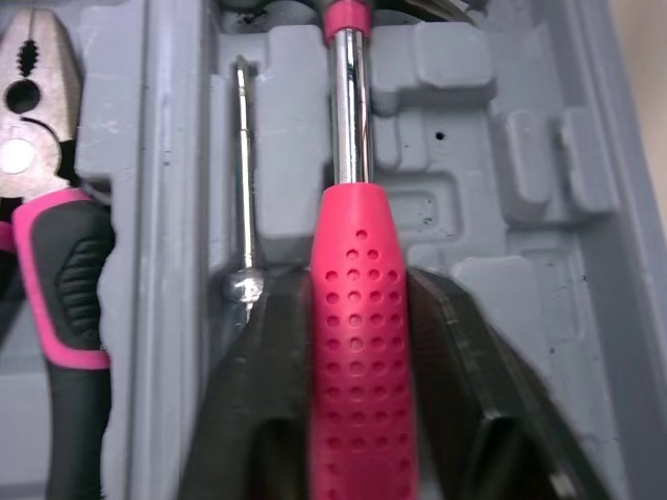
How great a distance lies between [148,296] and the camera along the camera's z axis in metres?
0.092

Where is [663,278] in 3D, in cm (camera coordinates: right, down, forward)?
(7.9, 0.7, 9.5)

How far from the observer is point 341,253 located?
3.54 inches

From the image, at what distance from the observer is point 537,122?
0.363 ft

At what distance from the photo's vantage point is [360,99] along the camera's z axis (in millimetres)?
104

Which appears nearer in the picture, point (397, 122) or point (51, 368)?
point (51, 368)

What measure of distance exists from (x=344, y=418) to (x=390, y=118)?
0.078 meters

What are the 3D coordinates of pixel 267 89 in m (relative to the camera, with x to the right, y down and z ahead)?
(-0.018, -0.042, 0.107)

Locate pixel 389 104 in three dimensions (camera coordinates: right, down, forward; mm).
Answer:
(15, -39, 110)

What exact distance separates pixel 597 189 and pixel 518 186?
0.066 ft

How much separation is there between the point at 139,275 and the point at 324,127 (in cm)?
5.8

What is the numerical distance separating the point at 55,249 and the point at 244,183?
46mm

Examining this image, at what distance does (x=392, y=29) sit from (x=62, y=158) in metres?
0.092

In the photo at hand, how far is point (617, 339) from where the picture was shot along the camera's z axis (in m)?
0.102

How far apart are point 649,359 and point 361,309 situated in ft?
0.230

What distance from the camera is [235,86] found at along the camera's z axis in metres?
0.109

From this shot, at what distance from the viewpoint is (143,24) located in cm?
10.6

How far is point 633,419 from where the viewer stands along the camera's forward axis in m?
0.098

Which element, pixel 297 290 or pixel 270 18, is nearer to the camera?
pixel 297 290

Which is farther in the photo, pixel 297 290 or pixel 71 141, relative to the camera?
pixel 71 141

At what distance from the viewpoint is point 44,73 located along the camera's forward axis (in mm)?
103
